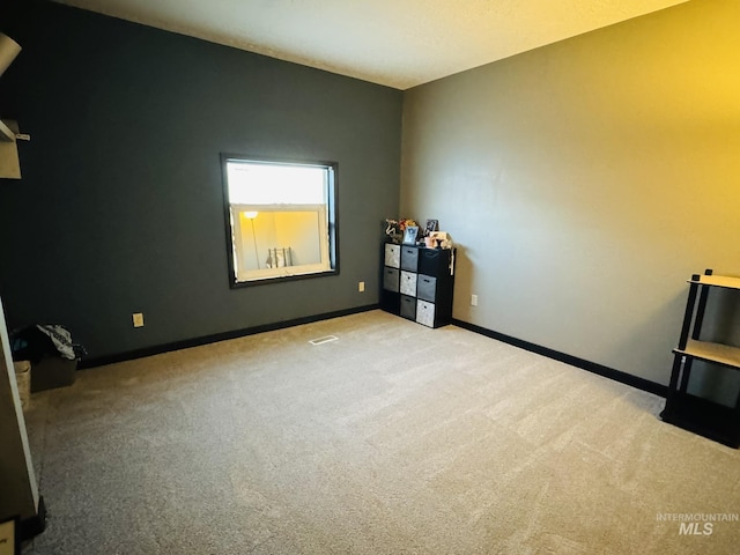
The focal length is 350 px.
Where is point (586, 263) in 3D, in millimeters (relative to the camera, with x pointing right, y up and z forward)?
(1746, 116, 2834)

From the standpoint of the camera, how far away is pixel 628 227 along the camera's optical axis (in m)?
2.58

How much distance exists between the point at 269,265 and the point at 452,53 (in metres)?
2.64

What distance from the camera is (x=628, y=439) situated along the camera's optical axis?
6.71 feet

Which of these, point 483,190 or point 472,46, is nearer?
point 472,46

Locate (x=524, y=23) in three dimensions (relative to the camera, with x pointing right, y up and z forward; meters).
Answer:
(1.10, 1.81, 2.52)

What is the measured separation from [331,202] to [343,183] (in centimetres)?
26

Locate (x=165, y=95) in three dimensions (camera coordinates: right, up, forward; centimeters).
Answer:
(-163, 145, 280)

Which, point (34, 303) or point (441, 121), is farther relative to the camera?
point (441, 121)

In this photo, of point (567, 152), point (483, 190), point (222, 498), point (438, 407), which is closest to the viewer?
point (222, 498)

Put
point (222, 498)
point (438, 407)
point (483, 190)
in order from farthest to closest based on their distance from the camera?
point (483, 190)
point (438, 407)
point (222, 498)

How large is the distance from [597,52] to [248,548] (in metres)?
3.66

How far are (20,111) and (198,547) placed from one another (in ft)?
9.53

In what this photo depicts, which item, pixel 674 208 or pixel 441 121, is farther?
pixel 441 121

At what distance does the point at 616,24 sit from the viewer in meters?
2.47

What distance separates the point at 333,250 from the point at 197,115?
182 centimetres

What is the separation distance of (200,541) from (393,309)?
316 centimetres

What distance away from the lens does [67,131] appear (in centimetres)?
250

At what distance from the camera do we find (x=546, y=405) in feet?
7.82

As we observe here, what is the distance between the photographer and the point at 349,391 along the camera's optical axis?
253 centimetres

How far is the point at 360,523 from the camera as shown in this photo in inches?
58.4

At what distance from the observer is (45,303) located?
2588 millimetres

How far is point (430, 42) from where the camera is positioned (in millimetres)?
2855
